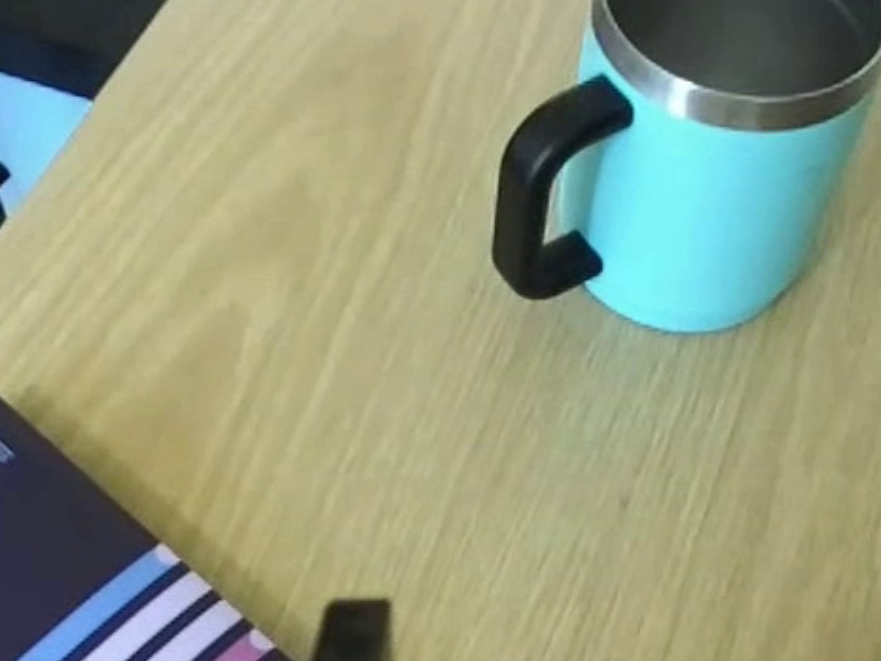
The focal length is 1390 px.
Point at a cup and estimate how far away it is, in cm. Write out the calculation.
Position in the image: (692, 146)
Endpoints: (578, 71), (837, 177)
Span in the image = √((837 - 578)² + (177 - 71)²) = 280 px
True span ≈ 8.6 cm
Distance from the camera = focal length × true span / span in the image = 1390 × 8.6 / 280 = 42.7 cm
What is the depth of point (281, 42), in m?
0.54
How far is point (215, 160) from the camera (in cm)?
51.2
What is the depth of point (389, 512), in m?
0.44
